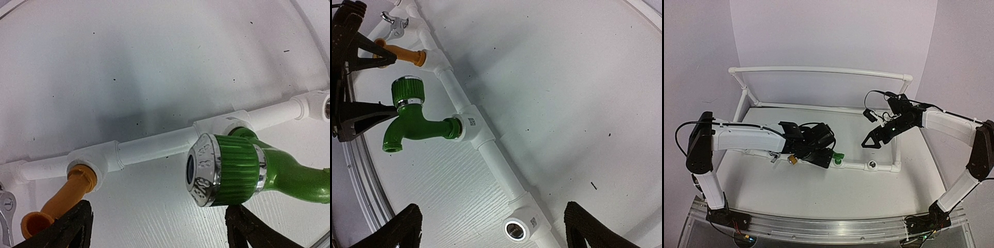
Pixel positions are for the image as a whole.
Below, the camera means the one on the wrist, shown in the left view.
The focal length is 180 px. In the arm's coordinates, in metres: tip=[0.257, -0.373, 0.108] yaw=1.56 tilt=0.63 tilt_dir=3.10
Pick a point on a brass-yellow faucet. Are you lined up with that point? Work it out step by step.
Brass-yellow faucet: pixel (61, 199)
Where the gripper would land if lowered straight down: (159, 181)
Offset right in the image ≈ -0.072 m
Offset up in the image ≈ -0.003 m
Image right, in the arm's axes = (cos(yaw), sin(yaw)) = (cos(1.56), sin(1.56)) = (0.011, 1.000)
Image up, in the arm's axes = (-sin(yaw), cos(yaw)) = (-1.000, 0.011)
Move = offset right × image right + offset up × image up = -0.072 × (0.011, 1.000) + (-0.003) × (-1.000, 0.011) = (0.002, -0.072) m
New position = tip + move = (0.257, -0.373) + (0.002, -0.072) = (0.259, -0.445) m
Length of the move = √(0.002² + (-0.072)²) = 0.072 m
Lined up (within 0.02 m)? 0.072 ≥ 0.02, so no
